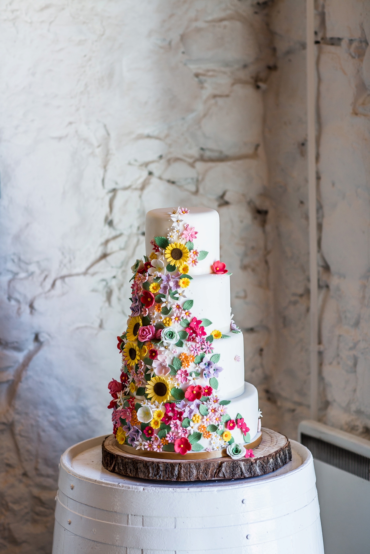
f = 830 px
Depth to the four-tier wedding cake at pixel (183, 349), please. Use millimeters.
1720
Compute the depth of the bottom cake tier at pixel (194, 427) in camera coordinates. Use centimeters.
169.7
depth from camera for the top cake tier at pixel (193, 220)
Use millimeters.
1759
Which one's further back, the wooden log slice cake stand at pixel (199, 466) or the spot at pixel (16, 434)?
spot at pixel (16, 434)
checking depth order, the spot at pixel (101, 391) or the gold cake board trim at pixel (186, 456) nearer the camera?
gold cake board trim at pixel (186, 456)
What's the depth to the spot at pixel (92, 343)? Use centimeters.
229.2
